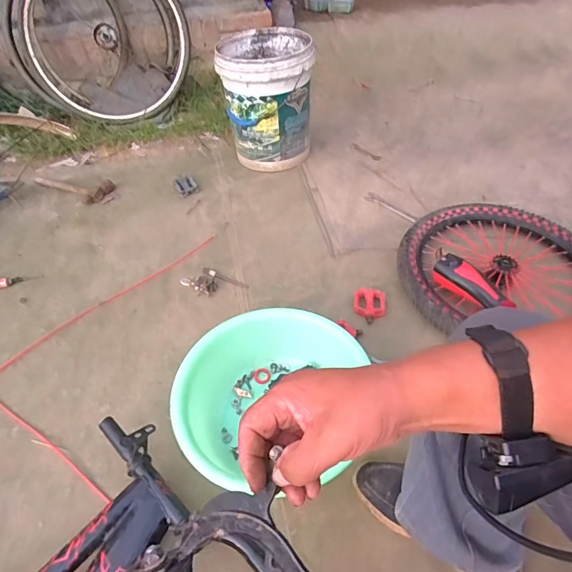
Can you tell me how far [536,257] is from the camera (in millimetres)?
1049

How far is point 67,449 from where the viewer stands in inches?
31.71

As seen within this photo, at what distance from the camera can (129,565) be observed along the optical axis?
2.015 feet

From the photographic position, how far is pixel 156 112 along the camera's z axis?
1.718m

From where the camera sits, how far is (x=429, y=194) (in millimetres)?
1344

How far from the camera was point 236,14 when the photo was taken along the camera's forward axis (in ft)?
6.218

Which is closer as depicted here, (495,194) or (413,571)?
(413,571)

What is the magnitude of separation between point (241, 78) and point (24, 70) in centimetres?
105.8

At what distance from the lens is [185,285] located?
109.3cm

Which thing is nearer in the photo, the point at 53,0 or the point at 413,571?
the point at 413,571

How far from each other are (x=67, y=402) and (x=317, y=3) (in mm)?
2461

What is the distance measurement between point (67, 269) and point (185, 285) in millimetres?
356

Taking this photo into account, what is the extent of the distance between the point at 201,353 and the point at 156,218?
657mm

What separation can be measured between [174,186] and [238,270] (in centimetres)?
48.7

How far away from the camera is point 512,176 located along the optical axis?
1.345 m

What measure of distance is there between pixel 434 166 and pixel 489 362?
127.7 centimetres

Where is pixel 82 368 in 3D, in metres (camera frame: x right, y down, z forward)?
(-0.448, 0.183, 0.931)

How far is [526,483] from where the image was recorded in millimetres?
279

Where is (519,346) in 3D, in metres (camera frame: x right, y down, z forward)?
(0.160, 0.041, 0.290)

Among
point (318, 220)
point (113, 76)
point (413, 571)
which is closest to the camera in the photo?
point (413, 571)

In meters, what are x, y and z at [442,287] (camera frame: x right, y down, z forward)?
(0.365, 0.004, 0.987)

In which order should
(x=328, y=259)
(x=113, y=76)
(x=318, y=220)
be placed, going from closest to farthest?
1. (x=328, y=259)
2. (x=318, y=220)
3. (x=113, y=76)

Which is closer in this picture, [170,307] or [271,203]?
[170,307]
